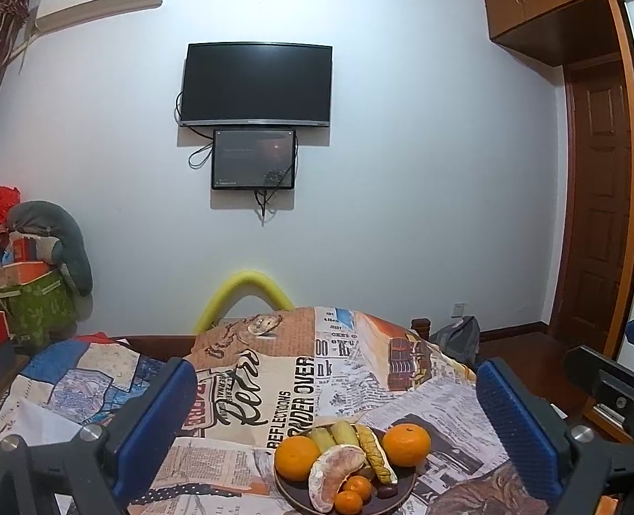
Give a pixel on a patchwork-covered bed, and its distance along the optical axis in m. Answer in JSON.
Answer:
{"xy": [73, 378], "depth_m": 0.793}

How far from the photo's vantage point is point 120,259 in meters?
1.570

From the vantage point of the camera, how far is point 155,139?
4.921ft

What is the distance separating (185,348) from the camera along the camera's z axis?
105.6cm

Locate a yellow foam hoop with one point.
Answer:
[244, 295]

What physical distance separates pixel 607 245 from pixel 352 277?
65.72 inches

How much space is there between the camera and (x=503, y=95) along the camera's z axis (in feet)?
5.850

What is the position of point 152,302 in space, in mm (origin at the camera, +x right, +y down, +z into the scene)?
(-880, 232, 1645)

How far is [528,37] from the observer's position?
4.831 ft

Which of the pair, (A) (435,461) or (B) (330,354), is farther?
(B) (330,354)

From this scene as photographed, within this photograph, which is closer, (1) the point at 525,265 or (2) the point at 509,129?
(2) the point at 509,129

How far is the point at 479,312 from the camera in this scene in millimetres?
2060

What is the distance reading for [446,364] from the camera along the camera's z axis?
0.764 meters

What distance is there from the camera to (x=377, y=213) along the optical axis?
1784 mm

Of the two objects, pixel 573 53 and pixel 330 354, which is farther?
pixel 573 53

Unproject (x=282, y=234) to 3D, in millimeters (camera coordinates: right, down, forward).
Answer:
(-176, -115, 1714)

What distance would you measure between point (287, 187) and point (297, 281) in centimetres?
49.3

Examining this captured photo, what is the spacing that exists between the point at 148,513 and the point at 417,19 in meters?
2.315

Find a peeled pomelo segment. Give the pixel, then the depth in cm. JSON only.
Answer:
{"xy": [335, 474], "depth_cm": 36.0}

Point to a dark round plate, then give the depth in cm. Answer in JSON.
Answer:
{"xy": [378, 504], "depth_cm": 34.1}

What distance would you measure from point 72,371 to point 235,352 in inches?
22.76
